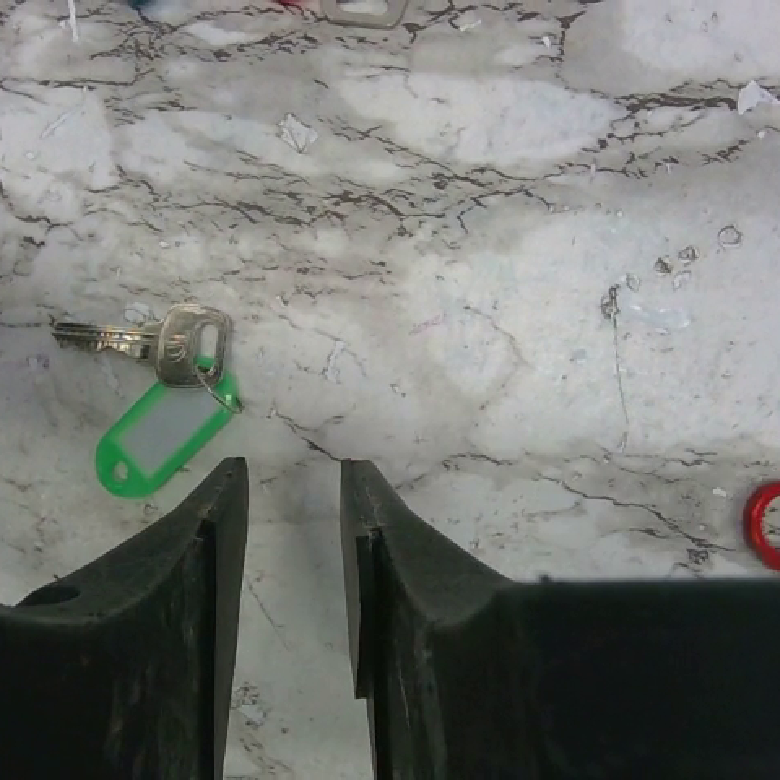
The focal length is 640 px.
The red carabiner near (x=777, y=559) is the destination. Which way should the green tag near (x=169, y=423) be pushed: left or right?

right

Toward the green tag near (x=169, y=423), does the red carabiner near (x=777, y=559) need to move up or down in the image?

up

